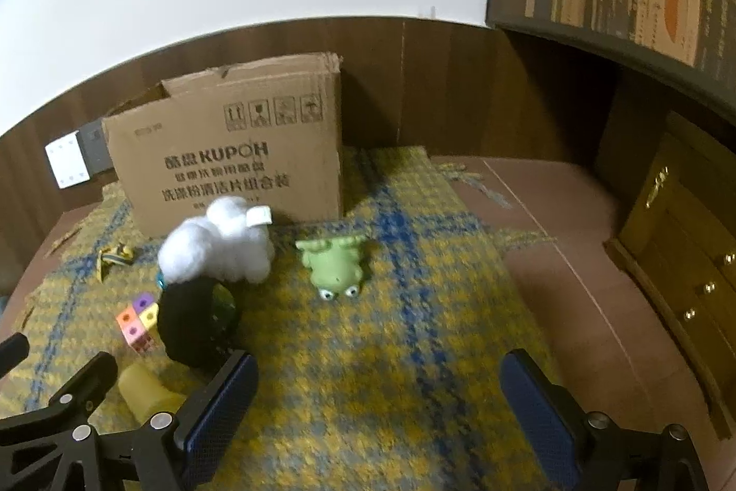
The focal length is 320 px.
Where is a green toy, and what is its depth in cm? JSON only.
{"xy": [332, 259], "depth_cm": 23.8}
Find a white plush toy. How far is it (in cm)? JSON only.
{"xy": [227, 243], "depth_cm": 21.6}
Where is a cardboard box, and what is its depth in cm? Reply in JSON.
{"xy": [257, 132], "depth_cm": 24.0}
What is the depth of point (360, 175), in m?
0.389
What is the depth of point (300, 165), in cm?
26.9
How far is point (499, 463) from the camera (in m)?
0.153
